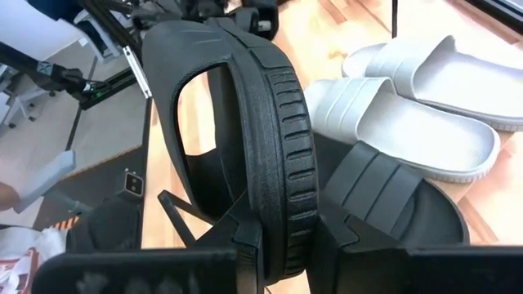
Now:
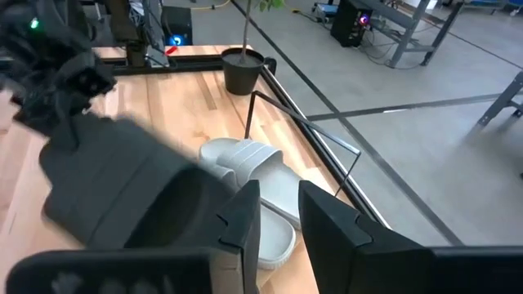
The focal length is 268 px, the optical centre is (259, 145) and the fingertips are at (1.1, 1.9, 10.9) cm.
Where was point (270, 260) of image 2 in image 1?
[464, 171]
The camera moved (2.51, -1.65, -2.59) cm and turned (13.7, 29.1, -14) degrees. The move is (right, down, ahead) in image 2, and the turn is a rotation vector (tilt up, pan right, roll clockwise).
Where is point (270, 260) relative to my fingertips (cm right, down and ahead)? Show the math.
Match in image 1: (464, 171)
Lens distortion: small, but the parallax is too slight for a reliable depth
Depth ≈ 34.4 cm
Right of the camera = (x − centre x) × depth / focal length = (270 − 259) × 34.4 / 268 = 1.4 cm
Down from the camera = (y − centre y) × depth / focal length = (260 − 145) × 34.4 / 268 = 14.8 cm
Offset = (right, down, depth) − fingertips = (1.4, 14.8, 34.4) − (1.1, 1.9, 10.9) = (0.3, 12.9, 23.5) cm
Between the fingers? no
